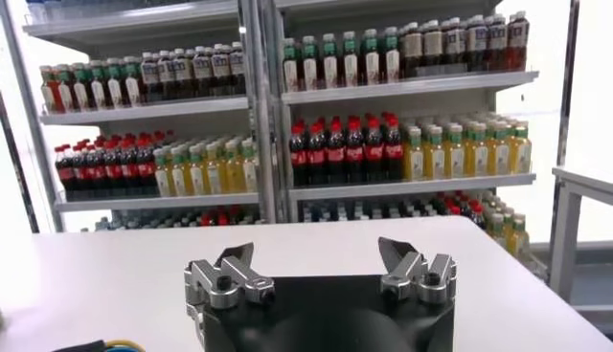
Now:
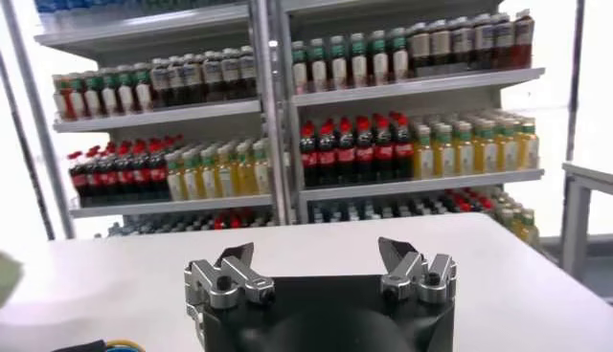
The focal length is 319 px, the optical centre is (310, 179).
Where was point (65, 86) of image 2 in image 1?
[53, 78]
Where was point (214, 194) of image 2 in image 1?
[202, 191]
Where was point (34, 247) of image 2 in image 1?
[8, 240]
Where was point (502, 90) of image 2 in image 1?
[497, 93]
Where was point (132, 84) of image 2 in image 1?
[121, 78]
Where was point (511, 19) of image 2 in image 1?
[506, 21]
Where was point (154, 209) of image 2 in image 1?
[142, 204]
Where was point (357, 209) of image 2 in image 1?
[346, 209]
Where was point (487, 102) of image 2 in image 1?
[481, 105]
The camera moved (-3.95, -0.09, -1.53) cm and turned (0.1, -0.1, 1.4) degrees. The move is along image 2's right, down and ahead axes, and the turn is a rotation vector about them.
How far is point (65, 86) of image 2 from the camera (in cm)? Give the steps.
Same point in image 1: (53, 78)
Lens distortion: small
Without the rotation = (53, 78) rotated by (-0.1, 0.1, -1.4) degrees = (52, 85)
Disparity in x = 52 − 65 = -13 px
Pixels from centre = 52 − 310 = -258 px
Depth = (focal length × move right − pixels from centre × move ahead) ÷ disparity = (319 × (-3.95) − (-258) × (-1.53)) ÷ (-13) = (-1260.05 − 394.74) ÷ (-13) = -1654.79 ÷ (-13) = 127.3 cm
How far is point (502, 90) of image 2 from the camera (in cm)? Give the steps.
Same point in image 1: (497, 93)
Lens distortion: small
Without the rotation = (497, 93) rotated by (-0.1, 0.1, -1.4) degrees = (496, 89)
Disparity in x = 496 − 502 = -6 px, too small to triangulate
Depth by eye ≈ 139.7 cm
